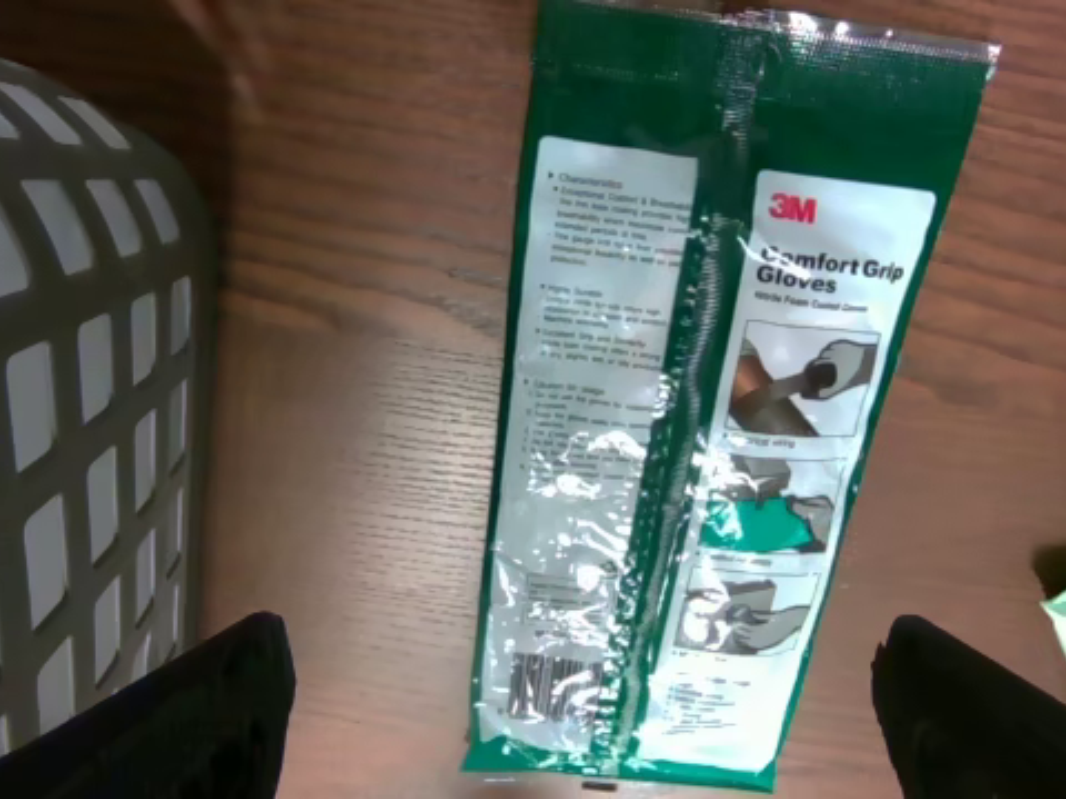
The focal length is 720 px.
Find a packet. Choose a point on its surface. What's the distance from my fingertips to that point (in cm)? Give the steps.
Where the fingertips would meet: at (567, 656), depth ≈ 9.5 cm
Packet: at (747, 140), depth ≈ 22.5 cm
Forward = object depth - fingertip depth = 22.5 - 9.5 = 13.0 cm
Right of the fingertips ≈ 5.5 cm
Down from the fingertips ≈ -11.5 cm
Total distance = √(forward² + right² + down²) = √(13.0² + 5.5² + (-11.5)²) = 18.2 cm
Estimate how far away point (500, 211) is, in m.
0.239
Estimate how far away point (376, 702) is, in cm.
31.3
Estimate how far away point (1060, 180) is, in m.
0.237
